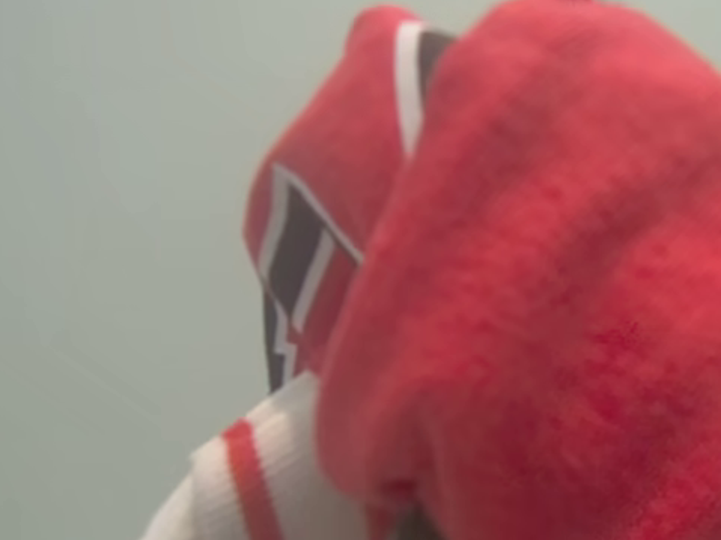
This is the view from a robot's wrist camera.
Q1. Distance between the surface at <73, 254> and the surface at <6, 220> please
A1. 5.0 cm

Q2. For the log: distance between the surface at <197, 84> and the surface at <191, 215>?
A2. 10.9 cm

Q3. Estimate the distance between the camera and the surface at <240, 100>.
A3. 69.1 cm

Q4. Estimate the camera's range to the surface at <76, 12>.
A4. 64.0 cm

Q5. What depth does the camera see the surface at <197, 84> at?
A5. 67.7 cm

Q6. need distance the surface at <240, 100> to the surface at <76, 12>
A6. 13.2 cm

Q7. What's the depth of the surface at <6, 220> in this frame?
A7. 63.0 cm

